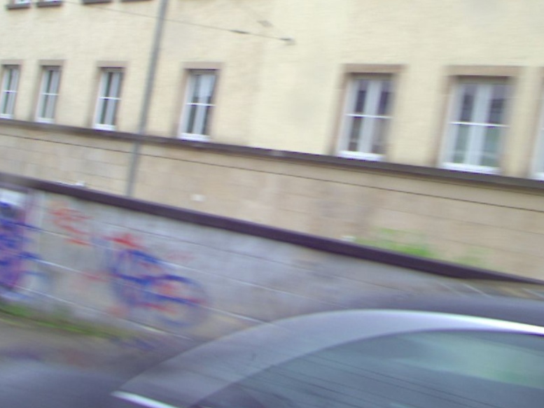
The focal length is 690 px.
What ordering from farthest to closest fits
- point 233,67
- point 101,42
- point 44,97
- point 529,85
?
1. point 44,97
2. point 101,42
3. point 233,67
4. point 529,85

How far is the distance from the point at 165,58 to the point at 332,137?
6010mm

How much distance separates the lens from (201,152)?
17.5m

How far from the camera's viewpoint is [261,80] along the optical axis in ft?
54.7

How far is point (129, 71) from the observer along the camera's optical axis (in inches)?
774

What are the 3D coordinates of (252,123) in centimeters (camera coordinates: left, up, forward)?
(50, 186, 1670)

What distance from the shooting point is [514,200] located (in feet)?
41.8

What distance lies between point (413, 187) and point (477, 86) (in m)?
3.03

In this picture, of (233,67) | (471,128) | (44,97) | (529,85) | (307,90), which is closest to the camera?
(529,85)

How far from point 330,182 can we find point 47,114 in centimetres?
1192

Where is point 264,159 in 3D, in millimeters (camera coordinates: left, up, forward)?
(171, 1018, 16219)

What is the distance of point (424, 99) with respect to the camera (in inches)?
556

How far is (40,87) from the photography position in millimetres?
22408

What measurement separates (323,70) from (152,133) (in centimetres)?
551

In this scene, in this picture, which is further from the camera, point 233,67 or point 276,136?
point 233,67

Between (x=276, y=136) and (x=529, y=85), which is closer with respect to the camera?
(x=529, y=85)

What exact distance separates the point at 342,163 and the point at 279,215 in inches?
79.2

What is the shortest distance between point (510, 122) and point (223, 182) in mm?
6929

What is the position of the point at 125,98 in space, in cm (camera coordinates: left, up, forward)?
(419, 291, 1959)

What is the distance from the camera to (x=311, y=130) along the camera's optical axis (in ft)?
51.4

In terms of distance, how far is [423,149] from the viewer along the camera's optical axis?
45.9ft

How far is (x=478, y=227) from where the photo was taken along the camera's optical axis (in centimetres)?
1309

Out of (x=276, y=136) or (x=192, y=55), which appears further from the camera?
(x=192, y=55)
